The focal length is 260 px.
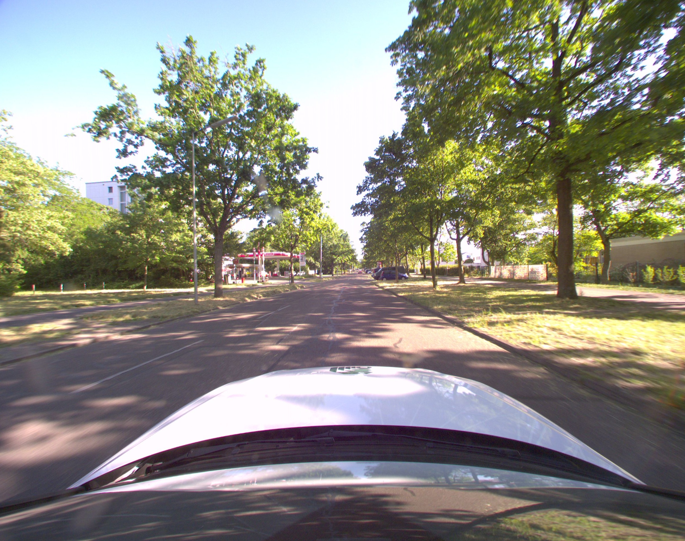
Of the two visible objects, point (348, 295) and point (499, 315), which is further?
point (348, 295)

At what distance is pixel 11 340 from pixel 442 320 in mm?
11701

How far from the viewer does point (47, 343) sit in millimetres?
6557

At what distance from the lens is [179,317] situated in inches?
400

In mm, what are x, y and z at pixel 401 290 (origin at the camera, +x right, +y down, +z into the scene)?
(3855, 1484, 18173)

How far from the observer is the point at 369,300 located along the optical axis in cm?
1321

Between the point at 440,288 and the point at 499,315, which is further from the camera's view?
the point at 440,288

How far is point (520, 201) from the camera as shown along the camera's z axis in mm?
13815

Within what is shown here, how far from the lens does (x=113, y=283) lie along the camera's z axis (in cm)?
3269

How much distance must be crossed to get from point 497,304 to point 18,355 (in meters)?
13.7

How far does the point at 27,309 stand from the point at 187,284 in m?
19.6

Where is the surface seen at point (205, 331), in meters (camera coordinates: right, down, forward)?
(-4.11, 1.78, 7.42)

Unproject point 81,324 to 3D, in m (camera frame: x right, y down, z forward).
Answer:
(-9.28, 1.90, 8.96)

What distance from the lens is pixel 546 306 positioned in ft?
30.2

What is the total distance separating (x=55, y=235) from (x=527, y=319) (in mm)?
38432

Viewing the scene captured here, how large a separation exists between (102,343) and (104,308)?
8.00 metres

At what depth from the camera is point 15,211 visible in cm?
2339

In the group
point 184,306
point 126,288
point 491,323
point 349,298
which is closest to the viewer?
point 491,323

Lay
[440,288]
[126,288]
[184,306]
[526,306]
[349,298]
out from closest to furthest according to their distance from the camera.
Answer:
[526,306], [184,306], [349,298], [440,288], [126,288]

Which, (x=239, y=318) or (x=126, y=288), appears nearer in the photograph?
(x=239, y=318)

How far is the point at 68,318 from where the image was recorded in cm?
1005

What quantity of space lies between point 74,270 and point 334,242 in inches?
1500

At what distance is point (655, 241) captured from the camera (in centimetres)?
1998
